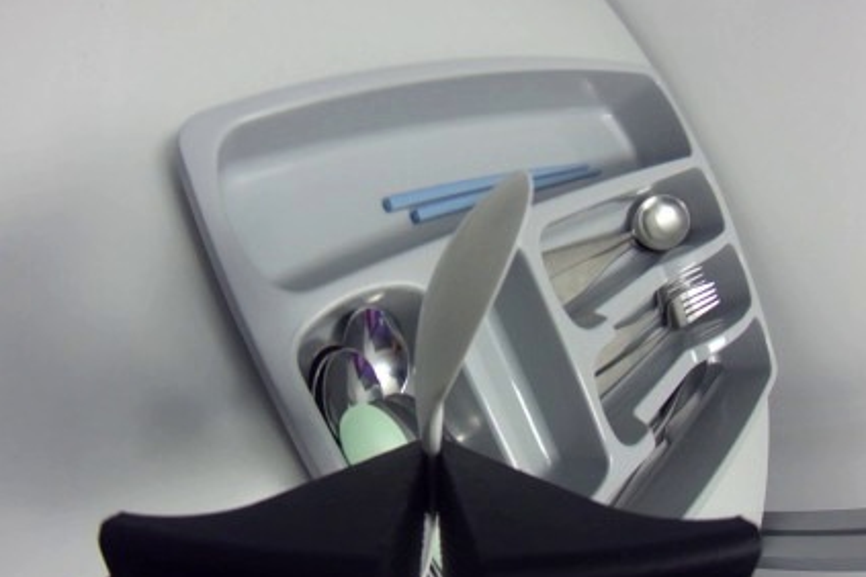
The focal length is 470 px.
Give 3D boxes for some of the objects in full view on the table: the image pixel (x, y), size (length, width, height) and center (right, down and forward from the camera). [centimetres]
- gray cutlery tray: [285, 189], [36.1, 28.4, 5.3], [9.2, 0.6, 25.0] cm

